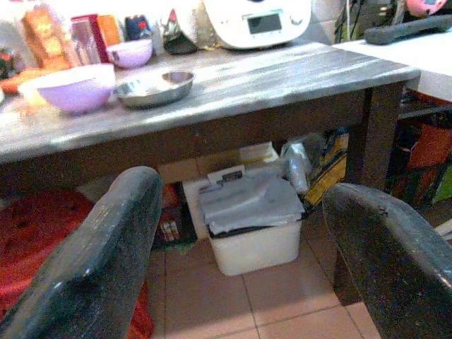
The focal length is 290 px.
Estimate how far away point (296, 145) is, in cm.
115.5
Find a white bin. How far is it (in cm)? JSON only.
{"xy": [265, 247], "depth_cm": 97.7}
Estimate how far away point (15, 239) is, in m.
0.654
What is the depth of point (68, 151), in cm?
46.4
